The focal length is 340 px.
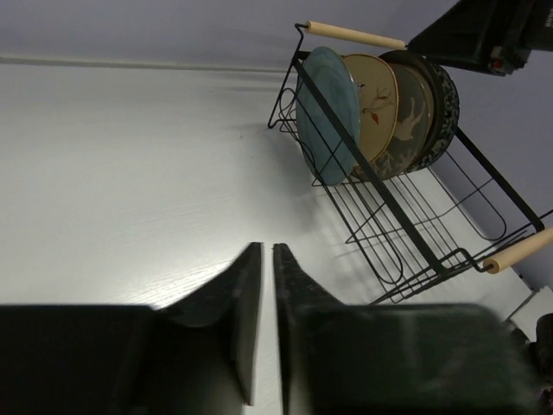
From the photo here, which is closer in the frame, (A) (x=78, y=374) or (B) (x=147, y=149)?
(A) (x=78, y=374)

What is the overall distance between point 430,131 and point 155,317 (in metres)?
0.625

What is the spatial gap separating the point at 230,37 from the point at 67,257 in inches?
21.01

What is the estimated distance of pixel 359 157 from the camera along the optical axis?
457 mm

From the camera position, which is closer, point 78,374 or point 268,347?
point 78,374

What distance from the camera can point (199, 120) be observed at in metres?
0.594

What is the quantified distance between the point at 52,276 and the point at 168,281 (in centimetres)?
12.0

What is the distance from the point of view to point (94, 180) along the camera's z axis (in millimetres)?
444

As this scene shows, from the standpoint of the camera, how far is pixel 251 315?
0.126 m

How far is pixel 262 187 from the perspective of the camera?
559 millimetres

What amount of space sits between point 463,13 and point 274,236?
0.347m

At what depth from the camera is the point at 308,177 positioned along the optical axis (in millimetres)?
622

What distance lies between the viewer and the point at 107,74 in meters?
0.570

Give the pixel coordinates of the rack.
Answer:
(406, 233)

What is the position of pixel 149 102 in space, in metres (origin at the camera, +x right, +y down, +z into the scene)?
(-0.221, -0.186, 0.571)

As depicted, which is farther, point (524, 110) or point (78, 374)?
point (524, 110)

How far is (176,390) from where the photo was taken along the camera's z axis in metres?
0.052

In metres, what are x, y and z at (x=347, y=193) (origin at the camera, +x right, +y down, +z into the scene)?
(0.130, -0.036, 0.643)
